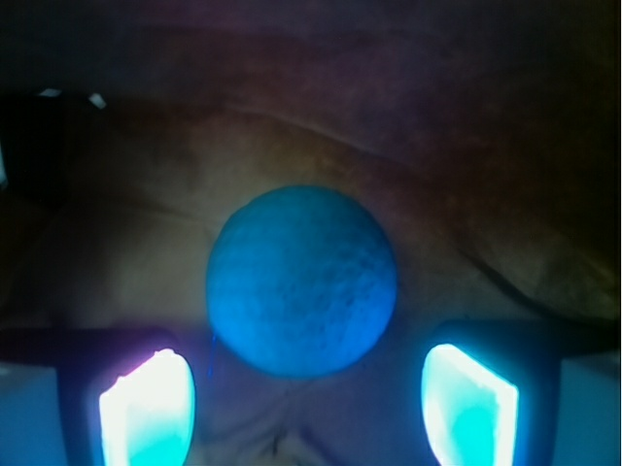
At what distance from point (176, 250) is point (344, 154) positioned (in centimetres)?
5.0

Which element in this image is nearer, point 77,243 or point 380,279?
point 380,279

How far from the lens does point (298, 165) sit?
0.08 metres

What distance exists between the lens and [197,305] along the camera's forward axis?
0.08 metres

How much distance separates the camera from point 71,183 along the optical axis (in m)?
0.08

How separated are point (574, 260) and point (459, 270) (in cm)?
2.6

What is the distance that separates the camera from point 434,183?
0.247ft

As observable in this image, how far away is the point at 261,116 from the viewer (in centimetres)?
7.5

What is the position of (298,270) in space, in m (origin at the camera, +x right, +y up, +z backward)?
(0.001, -0.006, -0.058)

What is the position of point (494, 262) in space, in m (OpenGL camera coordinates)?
(0.050, -0.006, -0.079)

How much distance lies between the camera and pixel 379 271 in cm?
6.1

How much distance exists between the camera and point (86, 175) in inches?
3.26

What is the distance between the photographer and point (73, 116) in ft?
0.26

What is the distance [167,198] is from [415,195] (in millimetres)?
64

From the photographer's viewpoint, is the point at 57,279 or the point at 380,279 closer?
the point at 380,279

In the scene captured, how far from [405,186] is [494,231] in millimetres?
24

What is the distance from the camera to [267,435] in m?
0.07

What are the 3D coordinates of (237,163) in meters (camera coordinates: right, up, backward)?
(-0.015, 0.019, -0.082)

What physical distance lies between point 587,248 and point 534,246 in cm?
1.1

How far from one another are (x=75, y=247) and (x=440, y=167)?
3.74 inches
